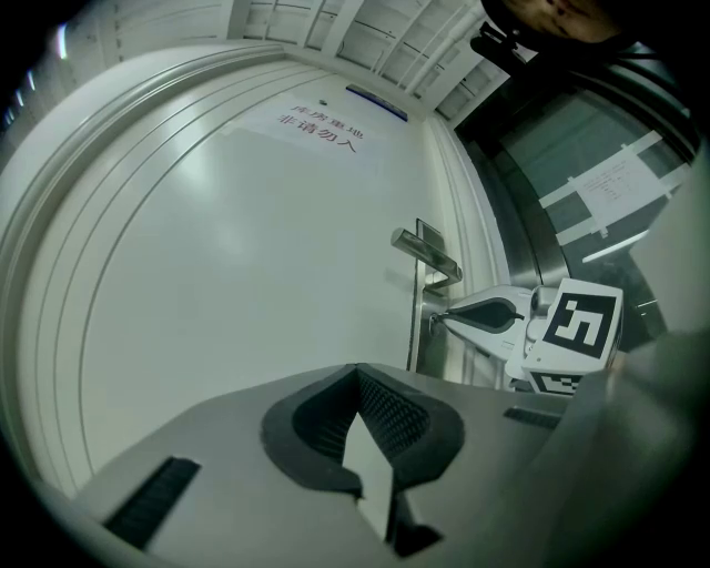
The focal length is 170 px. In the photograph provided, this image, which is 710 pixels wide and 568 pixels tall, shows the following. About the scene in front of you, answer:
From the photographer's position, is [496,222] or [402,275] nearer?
[402,275]

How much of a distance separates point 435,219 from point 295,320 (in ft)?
1.16

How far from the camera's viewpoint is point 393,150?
0.37 meters

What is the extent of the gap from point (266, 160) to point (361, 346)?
31.1 centimetres

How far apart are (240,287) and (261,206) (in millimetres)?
110

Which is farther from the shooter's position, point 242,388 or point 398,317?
point 398,317

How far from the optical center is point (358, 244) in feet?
0.78

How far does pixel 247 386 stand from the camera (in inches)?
5.33

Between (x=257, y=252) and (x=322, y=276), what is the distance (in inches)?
3.22

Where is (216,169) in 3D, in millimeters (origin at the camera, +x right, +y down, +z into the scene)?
(-205, -166, 174)

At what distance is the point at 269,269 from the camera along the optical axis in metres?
0.18

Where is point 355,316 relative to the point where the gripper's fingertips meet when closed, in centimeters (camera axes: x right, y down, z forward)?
(-0.9, -1.0, 9.6)

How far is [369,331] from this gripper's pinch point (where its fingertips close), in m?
0.10

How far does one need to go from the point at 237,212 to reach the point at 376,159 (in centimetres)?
30.8

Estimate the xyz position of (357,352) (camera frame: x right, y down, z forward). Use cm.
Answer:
(0.1, 8.5, 19.4)

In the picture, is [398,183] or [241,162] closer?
[241,162]

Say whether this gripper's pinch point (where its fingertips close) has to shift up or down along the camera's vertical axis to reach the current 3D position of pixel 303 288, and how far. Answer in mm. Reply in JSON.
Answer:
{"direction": "up", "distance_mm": 45}

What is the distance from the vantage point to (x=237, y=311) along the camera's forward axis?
0.15 metres

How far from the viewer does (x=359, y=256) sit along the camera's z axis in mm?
233

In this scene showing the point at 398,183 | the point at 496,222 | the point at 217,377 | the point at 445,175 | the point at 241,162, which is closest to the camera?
the point at 217,377

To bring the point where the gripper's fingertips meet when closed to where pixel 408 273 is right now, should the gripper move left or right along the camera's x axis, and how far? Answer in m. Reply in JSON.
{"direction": "right", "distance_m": 0.076}

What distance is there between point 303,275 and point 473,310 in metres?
0.22

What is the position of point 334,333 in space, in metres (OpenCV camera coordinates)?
(-0.026, 0.060, 0.189)

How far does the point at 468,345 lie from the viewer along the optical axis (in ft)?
0.78

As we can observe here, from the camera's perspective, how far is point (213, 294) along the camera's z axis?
5.70 inches

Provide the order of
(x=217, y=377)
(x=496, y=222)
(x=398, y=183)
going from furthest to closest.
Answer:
(x=496, y=222), (x=398, y=183), (x=217, y=377)

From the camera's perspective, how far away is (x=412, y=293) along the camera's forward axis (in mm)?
255
